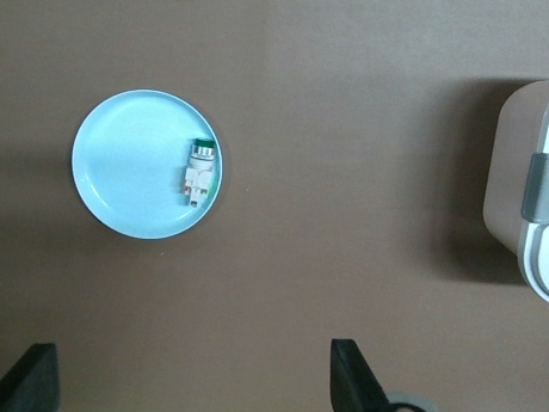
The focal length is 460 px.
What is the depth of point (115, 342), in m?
0.634
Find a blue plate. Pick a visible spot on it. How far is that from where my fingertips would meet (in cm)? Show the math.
Where the fingertips would meet: at (196, 351), depth ≈ 16.4 cm
Blue plate: at (133, 142), depth ≈ 57.5 cm
Forward = object depth - fingertip depth = 57.5 - 16.4 = 41.1 cm
Right of the fingertips ≈ -10.5 cm
Down from the fingertips ≈ -10.5 cm
Straight-line distance = √(forward² + right² + down²) = √(41.1² + (-10.5)² + (-10.5)²) = 43.7 cm
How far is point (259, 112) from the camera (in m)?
0.563
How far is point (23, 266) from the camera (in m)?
0.617
